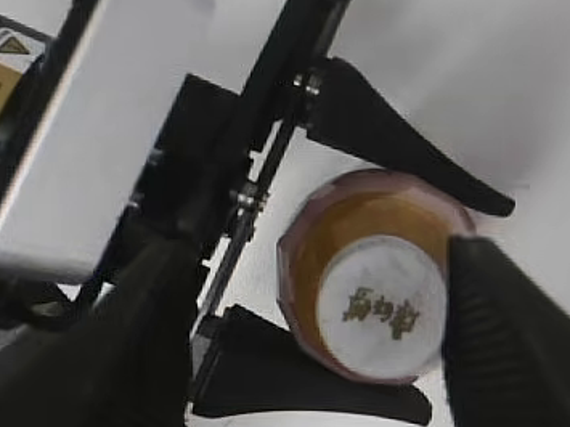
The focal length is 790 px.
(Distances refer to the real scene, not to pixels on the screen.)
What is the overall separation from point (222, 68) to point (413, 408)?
0.727ft

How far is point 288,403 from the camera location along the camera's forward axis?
22.9cm

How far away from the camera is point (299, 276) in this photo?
0.698 feet

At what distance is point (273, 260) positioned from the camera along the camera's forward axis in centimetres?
40.4

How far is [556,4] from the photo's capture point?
14.66 inches

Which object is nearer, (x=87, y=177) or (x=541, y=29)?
(x=87, y=177)

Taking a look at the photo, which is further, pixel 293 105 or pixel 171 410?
pixel 293 105

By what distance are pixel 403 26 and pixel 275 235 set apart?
0.12 meters

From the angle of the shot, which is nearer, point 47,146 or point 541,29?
point 47,146

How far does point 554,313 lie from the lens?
95 millimetres

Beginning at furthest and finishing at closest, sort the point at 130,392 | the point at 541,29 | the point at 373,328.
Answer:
1. the point at 541,29
2. the point at 373,328
3. the point at 130,392

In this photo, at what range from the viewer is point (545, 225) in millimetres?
382

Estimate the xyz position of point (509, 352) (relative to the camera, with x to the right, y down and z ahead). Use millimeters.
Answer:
(25, 16, 89)

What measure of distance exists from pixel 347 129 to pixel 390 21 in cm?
18.1

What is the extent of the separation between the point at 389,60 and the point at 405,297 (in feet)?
0.78

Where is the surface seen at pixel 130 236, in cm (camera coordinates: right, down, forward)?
(-4.0, 0.6, 20.7)

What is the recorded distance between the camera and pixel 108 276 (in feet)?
0.71

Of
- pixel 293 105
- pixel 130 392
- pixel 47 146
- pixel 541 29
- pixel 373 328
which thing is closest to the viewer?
pixel 130 392

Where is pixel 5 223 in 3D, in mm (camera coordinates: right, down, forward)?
(-52, 2, 151)

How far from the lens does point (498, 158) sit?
15.07 inches

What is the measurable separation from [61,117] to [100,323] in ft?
0.22

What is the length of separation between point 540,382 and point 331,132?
0.15 meters

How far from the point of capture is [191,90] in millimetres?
214
